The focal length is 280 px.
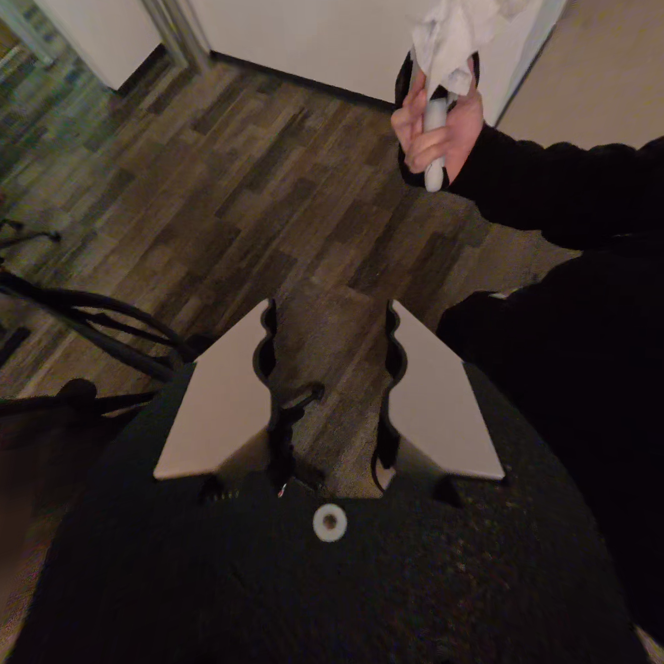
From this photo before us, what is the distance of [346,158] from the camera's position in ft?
5.78

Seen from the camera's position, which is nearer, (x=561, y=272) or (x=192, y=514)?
(x=192, y=514)

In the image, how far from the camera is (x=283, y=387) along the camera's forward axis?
1412 mm

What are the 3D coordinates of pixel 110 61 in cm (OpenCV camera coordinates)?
(-166.4, -203.8, 209.5)

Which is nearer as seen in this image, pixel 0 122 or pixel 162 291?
pixel 162 291

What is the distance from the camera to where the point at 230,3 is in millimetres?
1775

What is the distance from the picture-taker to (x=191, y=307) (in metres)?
1.62

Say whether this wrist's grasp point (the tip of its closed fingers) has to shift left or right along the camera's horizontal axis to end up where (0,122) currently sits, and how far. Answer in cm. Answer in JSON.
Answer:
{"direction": "left", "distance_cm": 289.2}

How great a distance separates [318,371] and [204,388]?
4.390 feet

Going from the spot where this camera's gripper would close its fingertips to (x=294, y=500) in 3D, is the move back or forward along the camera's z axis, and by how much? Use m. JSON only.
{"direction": "back", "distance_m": 0.099}

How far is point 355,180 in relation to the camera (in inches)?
67.03

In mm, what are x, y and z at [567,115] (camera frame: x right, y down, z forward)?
(1337, -1229, 1582)

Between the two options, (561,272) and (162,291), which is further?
(162,291)

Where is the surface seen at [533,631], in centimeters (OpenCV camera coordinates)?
(2.8, 4.2, 3.9)

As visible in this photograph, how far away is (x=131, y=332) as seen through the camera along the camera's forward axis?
3.318ft

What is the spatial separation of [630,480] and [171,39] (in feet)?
10.87

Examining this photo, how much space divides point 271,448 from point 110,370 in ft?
6.45

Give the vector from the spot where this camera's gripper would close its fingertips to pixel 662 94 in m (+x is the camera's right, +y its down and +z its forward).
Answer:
(1.811, -1.286, 1.373)

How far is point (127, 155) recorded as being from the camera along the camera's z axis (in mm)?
2072

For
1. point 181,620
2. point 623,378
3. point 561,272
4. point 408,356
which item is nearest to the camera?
point 181,620

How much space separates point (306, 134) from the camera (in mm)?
1869

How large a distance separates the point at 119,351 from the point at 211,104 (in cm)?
246.9

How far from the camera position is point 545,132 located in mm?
1574

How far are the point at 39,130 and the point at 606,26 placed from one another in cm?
416.2

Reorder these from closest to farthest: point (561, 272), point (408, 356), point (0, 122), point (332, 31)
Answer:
point (408, 356) < point (561, 272) < point (332, 31) < point (0, 122)

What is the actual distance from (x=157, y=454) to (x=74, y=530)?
0.02 meters

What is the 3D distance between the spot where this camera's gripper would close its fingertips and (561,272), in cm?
31.1
